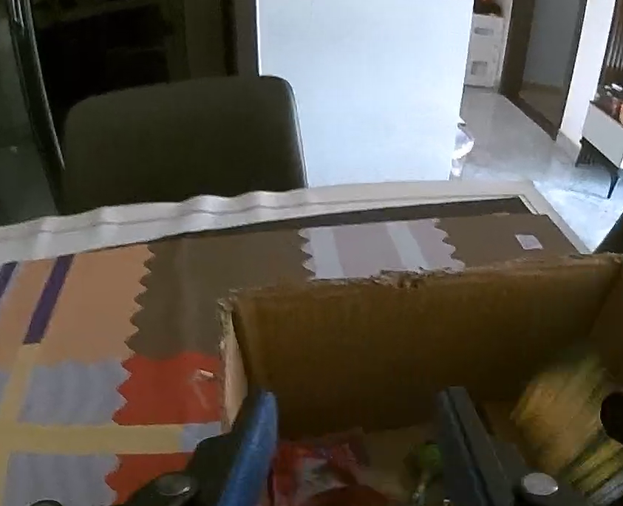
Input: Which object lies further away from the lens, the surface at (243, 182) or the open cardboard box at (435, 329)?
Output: The farther one is the surface at (243, 182).
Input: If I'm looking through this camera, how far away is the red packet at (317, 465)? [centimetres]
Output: About 23.9 centimetres from the camera.
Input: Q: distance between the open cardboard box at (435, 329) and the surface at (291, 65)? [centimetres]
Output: Straight line: 111.3 centimetres.
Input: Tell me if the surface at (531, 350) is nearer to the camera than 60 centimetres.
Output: yes
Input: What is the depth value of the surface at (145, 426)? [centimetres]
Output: The camera is 31.2 centimetres from the surface at (145, 426).
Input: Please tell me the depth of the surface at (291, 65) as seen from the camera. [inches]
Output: Looks like 46.6 inches.
